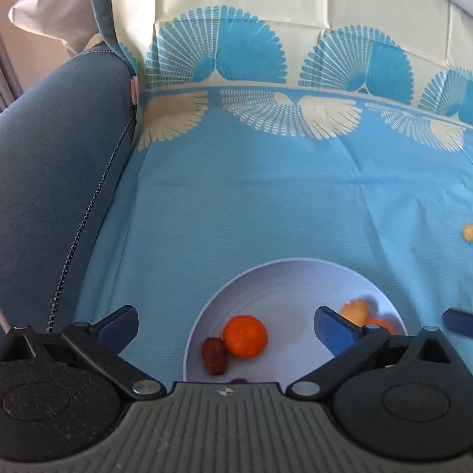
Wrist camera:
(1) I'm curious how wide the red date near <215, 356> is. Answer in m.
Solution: 0.022 m
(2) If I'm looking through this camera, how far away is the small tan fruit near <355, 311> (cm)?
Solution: 21.3 cm
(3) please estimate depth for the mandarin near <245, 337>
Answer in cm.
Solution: 20.3 cm
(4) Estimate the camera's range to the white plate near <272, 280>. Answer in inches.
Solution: 9.5 in
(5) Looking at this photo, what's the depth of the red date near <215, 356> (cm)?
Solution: 19.9 cm
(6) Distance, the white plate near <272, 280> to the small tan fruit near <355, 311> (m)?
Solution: 0.081 m
